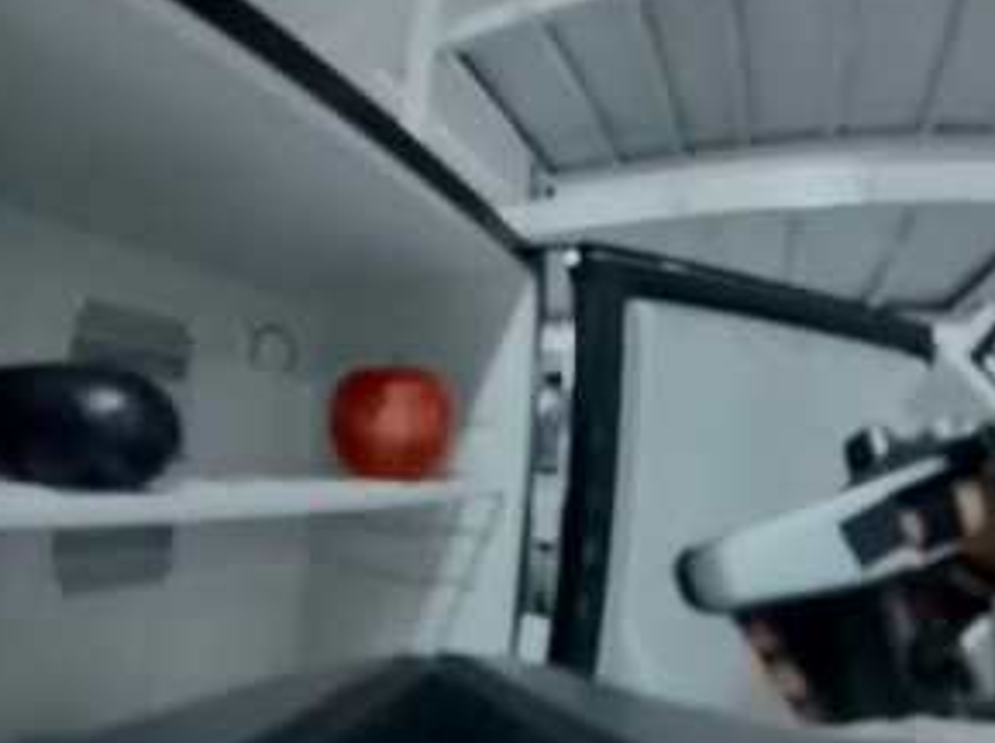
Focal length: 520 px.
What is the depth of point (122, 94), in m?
0.165
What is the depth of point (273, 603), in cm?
42.4
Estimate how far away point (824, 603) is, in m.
0.157
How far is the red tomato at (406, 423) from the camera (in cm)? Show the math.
Real size ≈ 7.0 cm
Edges: (328, 423), (449, 423)
Size in pixels = 449 - 328 = 121 px
Depth = focal length · real size / size in pixels = 520 · 7.0 / 121 = 30.1 cm
